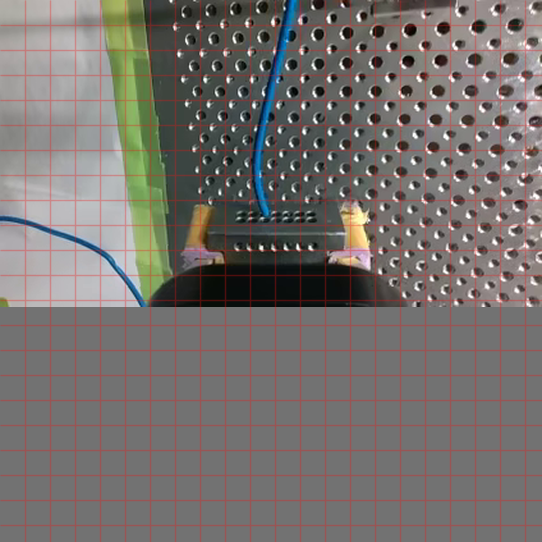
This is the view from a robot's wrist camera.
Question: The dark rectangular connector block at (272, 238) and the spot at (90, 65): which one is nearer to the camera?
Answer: the dark rectangular connector block at (272, 238)

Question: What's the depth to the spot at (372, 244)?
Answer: ~31.6cm

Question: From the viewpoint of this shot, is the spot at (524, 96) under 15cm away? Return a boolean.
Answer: false

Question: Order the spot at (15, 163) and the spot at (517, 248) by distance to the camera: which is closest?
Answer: the spot at (517, 248)

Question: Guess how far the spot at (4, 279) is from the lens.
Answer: ~51.3cm

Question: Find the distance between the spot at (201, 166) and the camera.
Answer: ~33.9cm

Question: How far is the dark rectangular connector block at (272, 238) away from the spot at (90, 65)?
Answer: ~29.7cm

